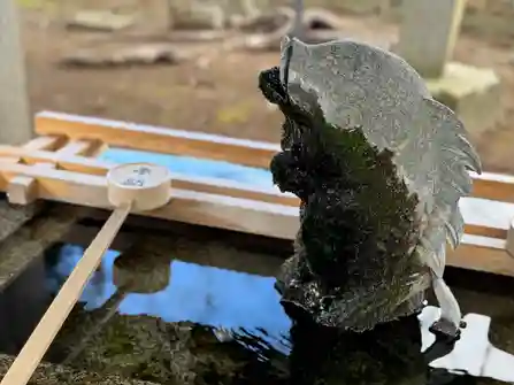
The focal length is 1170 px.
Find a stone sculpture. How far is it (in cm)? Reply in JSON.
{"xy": [367, 183], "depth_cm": 137.1}
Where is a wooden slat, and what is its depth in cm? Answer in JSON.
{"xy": [156, 138], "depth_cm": 185.7}
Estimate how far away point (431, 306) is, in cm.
154.5
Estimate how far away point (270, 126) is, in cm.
232.0
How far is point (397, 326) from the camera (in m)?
1.50
